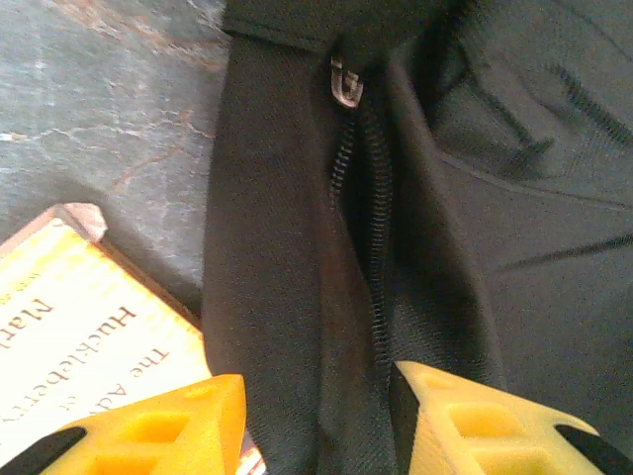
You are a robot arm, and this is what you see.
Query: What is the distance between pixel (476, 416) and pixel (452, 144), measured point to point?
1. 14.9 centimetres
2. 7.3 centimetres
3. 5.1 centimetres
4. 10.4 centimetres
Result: 1.
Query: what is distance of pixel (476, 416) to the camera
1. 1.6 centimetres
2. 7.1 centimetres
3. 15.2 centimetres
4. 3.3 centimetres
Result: 2.
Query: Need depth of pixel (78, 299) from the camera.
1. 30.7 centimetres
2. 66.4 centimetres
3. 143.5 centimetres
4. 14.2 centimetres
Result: 4.
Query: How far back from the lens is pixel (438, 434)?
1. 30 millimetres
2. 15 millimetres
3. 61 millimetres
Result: 3.
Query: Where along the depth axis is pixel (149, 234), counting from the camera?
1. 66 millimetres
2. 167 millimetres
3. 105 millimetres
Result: 2.
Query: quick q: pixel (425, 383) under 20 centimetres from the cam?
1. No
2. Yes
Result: 2.
